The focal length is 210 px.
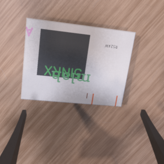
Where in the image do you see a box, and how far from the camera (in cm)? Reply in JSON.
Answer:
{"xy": [75, 63], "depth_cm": 18.8}

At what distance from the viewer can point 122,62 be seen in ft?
0.640

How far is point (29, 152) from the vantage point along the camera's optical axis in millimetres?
227

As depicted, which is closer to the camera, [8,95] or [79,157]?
[8,95]

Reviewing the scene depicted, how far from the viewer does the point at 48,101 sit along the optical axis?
21.6cm

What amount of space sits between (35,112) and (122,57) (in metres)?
0.101

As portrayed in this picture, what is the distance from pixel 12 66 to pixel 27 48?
3.3 cm

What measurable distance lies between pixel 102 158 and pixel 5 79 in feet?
0.452

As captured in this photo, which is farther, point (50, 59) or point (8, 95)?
point (8, 95)

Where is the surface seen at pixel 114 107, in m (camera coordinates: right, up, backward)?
(0.035, -0.027, -0.230)

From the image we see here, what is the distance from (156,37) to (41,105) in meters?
0.134

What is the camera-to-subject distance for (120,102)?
20.5cm

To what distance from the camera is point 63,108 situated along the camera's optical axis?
22.0cm

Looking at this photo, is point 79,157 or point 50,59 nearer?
point 50,59

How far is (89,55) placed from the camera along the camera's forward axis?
0.617 feet

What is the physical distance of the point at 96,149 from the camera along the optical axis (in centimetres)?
24.0

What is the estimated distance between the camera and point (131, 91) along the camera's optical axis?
0.748 feet

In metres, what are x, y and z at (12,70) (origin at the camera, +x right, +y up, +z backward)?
(-0.066, 0.011, -0.202)
